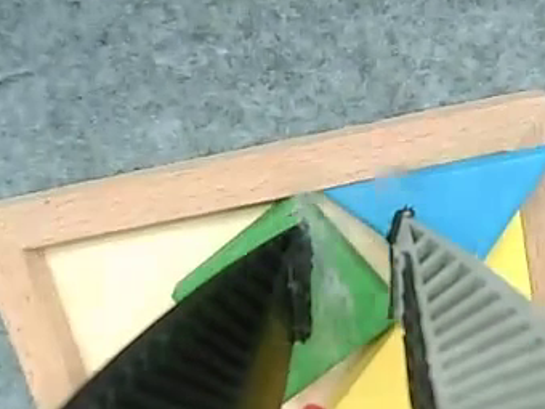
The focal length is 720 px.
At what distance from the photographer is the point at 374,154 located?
14.4 cm

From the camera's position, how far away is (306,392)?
0.543ft

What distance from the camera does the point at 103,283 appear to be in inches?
6.54

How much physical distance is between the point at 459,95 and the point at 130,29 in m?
0.069

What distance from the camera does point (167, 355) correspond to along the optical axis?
0.329 feet

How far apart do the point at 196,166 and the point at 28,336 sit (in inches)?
2.09

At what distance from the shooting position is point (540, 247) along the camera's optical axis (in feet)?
0.484

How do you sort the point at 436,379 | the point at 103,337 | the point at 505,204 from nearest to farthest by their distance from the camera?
the point at 436,379 → the point at 505,204 → the point at 103,337

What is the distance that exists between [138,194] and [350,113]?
4.6 cm

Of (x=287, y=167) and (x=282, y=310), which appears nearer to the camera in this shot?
(x=282, y=310)

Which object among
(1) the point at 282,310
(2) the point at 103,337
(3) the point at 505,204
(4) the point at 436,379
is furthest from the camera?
(2) the point at 103,337

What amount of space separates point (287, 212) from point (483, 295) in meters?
0.054

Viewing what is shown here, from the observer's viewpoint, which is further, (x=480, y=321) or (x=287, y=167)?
(x=287, y=167)

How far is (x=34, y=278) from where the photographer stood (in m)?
0.161

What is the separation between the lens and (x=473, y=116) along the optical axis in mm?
139

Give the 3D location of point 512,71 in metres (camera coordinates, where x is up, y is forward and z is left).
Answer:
(0.027, 0.144, -0.049)

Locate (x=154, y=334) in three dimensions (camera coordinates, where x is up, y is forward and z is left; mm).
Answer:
(-18, 104, 16)

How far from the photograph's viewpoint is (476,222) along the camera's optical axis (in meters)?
0.145

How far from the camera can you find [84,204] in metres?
0.153

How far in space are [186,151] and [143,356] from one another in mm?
65

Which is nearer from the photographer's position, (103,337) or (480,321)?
(480,321)

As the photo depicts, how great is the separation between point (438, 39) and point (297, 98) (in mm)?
32

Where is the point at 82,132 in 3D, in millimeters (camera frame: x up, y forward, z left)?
(15, 157, 40)
